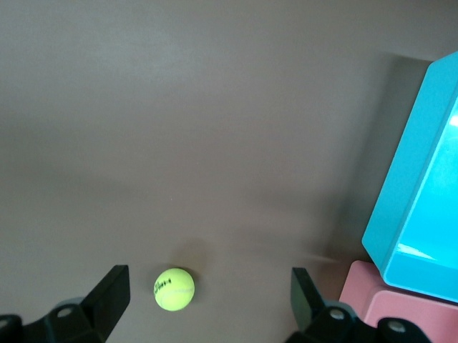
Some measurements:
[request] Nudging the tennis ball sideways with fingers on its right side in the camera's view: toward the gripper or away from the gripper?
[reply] Away from the gripper.
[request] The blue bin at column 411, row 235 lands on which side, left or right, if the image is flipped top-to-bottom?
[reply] Right.
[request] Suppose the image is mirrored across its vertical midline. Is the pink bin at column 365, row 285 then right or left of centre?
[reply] Left.
